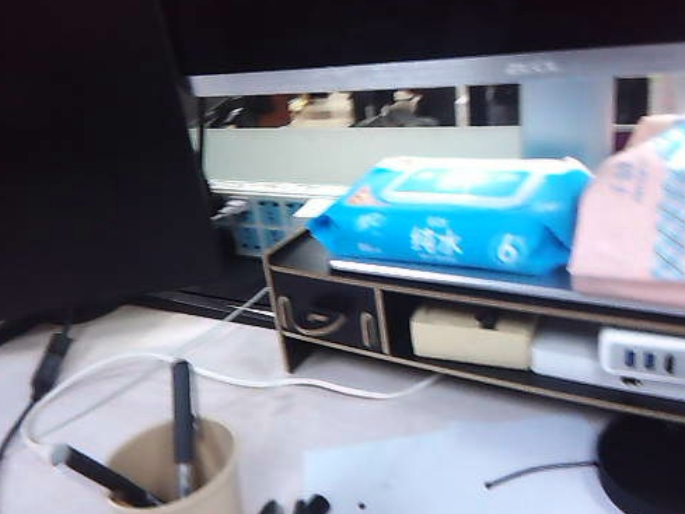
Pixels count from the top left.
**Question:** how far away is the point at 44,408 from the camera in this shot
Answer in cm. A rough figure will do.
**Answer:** 58 cm

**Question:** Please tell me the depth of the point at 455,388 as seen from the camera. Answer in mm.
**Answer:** 527 mm

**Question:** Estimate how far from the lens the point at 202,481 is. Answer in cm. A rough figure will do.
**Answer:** 38 cm

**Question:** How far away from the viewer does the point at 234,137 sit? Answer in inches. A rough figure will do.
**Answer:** 32 in

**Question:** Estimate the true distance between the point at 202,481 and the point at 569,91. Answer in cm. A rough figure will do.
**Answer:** 39 cm

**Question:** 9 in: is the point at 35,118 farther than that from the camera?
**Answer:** yes

